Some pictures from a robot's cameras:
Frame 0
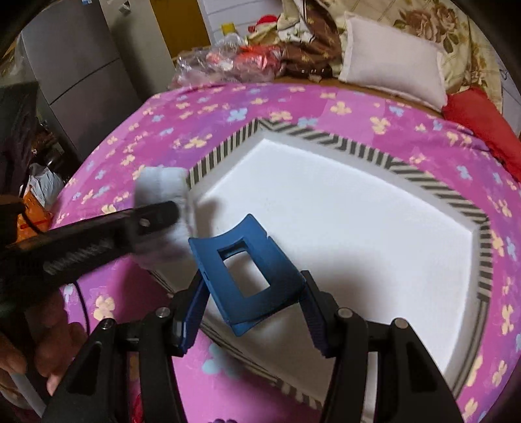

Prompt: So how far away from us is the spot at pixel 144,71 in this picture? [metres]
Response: 1.053 metres

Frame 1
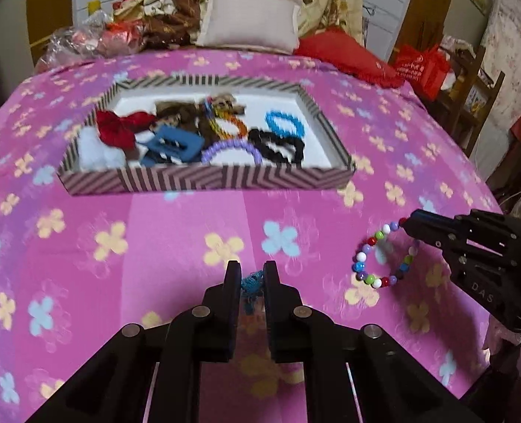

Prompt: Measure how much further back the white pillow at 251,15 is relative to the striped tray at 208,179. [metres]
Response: 0.441 metres

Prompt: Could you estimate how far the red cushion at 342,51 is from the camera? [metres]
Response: 0.630 metres

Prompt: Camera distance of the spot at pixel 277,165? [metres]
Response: 0.214 metres

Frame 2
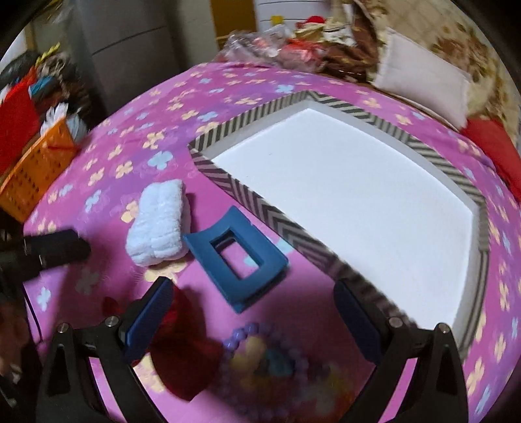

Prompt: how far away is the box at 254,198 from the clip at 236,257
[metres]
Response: 0.050 metres

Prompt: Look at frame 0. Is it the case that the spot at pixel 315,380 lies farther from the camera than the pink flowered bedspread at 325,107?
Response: no

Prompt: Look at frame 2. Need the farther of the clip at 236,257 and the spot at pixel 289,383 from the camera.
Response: the clip at 236,257

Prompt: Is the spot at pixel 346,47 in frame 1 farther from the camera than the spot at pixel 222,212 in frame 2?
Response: yes

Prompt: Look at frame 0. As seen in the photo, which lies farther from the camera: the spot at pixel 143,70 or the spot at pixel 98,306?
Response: the spot at pixel 143,70

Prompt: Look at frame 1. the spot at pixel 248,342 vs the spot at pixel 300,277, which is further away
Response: the spot at pixel 300,277

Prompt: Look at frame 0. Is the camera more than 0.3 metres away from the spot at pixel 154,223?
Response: no

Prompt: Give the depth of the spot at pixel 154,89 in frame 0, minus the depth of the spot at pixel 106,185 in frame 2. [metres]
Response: 0.955 metres

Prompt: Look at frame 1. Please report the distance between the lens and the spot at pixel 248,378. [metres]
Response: 0.135 metres

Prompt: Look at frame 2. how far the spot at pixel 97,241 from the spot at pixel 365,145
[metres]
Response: 0.361 metres

